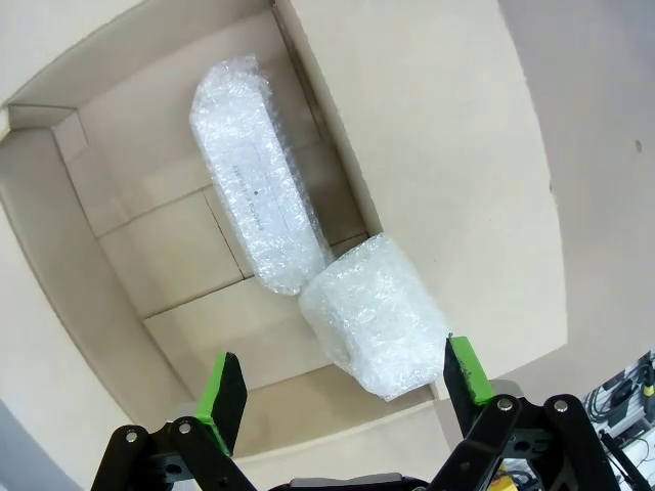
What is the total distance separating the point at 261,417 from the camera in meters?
0.34

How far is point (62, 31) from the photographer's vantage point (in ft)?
0.55

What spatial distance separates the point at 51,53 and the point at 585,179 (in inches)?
19.66

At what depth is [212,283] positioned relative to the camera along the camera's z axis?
0.34m

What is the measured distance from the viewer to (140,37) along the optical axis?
0.709 feet

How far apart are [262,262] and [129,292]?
0.18 m

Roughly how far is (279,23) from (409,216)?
7.65 inches

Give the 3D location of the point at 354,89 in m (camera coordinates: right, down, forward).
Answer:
(0.016, -0.092, 0.198)

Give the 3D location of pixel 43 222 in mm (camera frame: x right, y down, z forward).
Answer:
(-241, -23, 249)

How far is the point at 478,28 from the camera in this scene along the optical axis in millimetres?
182

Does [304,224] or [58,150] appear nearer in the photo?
[304,224]

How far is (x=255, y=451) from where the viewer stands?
11.87 inches

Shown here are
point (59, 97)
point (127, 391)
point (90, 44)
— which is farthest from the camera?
point (127, 391)

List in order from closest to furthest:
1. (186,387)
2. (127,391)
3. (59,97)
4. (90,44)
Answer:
(90,44) → (59,97) → (127,391) → (186,387)

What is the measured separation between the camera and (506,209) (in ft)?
0.73

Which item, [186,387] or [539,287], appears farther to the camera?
[186,387]

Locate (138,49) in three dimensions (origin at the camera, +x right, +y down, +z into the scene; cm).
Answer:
(-14.7, -15.7, 23.4)

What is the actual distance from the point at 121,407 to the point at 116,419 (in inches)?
0.61

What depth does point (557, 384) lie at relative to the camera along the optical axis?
42.8 cm

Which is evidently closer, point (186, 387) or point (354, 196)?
point (354, 196)

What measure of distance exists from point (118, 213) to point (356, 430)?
0.29 metres

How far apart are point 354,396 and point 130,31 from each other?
353 mm

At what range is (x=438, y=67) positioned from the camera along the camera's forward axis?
19.2 cm
